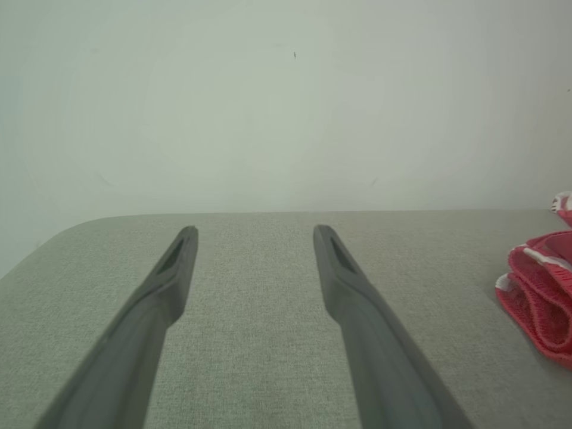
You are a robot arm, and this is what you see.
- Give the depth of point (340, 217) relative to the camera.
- In this image, the depth of point (340, 217) is roughly 45.8 centimetres.
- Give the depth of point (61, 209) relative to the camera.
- In this image, the depth of point (61, 209) is roughly 57.7 centimetres.
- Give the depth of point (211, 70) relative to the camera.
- In this image, the depth of point (211, 70) is roughly 50.6 centimetres.
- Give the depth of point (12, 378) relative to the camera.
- In this image, the depth of point (12, 378) is roughly 19.8 centimetres.
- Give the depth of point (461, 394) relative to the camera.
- In this image, the depth of point (461, 394) is roughly 21.7 centimetres.
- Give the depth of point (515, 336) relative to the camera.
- In this image, the depth of point (515, 336) is roughly 26.2 centimetres.
